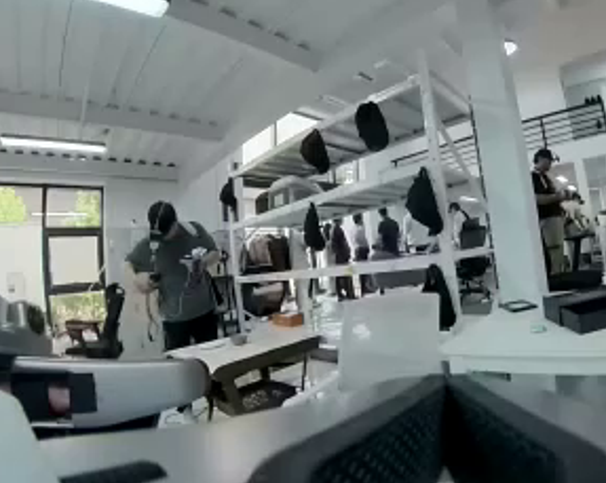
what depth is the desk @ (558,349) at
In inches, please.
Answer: 23.0
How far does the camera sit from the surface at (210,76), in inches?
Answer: 120.7
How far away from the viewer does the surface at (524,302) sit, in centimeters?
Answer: 107.7
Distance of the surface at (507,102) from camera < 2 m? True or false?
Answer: True.
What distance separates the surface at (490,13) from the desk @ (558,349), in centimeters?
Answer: 185.7
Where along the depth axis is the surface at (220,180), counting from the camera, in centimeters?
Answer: 517.8
